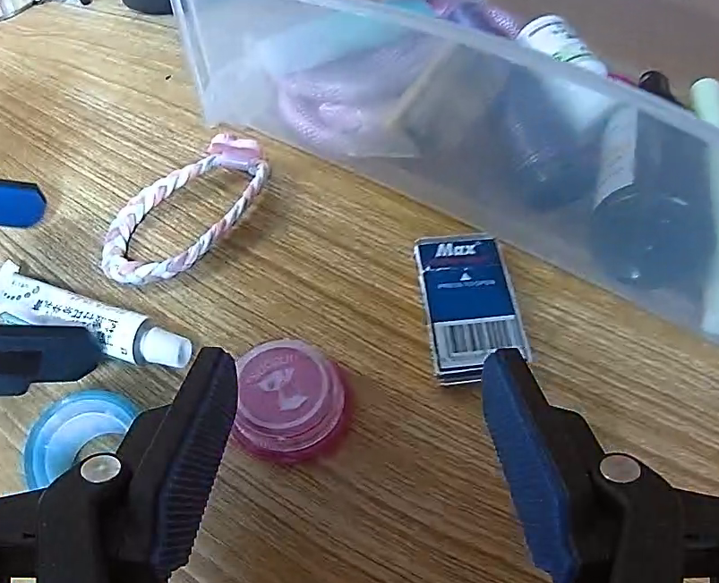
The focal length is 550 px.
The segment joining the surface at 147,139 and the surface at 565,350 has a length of 18.7 cm.
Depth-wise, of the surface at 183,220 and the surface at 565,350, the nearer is the surface at 565,350.
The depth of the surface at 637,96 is 11.1 cm.
